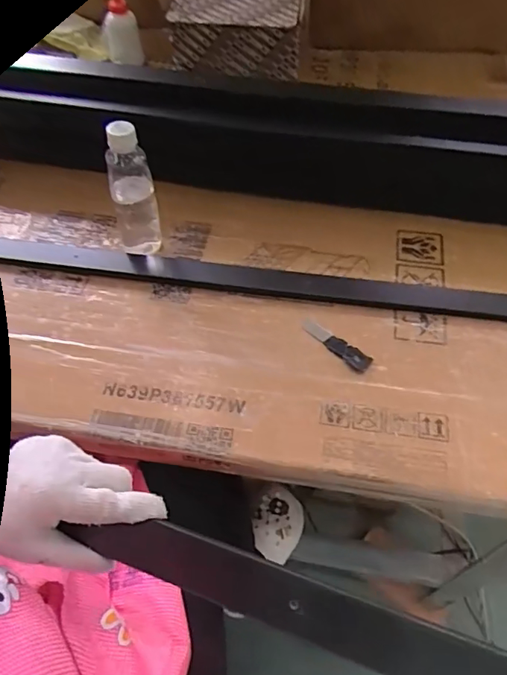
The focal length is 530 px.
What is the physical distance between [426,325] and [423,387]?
8.3cm

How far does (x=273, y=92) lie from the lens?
65.4cm

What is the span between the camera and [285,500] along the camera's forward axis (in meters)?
0.952

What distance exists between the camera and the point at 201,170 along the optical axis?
0.746 metres

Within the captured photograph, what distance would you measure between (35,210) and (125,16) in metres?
0.344

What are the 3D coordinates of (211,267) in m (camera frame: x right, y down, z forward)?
(-0.054, -0.089, 0.678)

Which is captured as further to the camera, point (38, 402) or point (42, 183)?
point (42, 183)

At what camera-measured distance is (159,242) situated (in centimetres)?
69.7

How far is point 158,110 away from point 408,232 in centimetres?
36.4

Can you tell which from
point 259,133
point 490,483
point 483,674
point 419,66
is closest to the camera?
point 483,674

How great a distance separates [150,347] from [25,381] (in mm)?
141

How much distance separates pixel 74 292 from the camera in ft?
2.183

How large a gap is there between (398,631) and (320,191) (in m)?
0.573

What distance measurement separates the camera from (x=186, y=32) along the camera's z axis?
79.7 cm

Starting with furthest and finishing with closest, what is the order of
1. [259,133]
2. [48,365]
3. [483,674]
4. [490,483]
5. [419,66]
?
[419,66] > [259,133] > [48,365] > [490,483] > [483,674]

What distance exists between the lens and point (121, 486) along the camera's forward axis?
38.9cm

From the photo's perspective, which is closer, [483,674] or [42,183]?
[483,674]

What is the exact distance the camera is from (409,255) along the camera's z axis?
2.318ft

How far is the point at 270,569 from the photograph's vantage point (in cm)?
34.9

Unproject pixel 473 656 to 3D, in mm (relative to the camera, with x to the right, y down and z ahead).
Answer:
(128, 186, 309)

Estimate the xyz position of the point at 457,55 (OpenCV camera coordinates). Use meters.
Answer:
(0.339, -0.469, 0.886)

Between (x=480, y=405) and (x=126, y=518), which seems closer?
(x=126, y=518)

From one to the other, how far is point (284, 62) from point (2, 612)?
0.807 metres
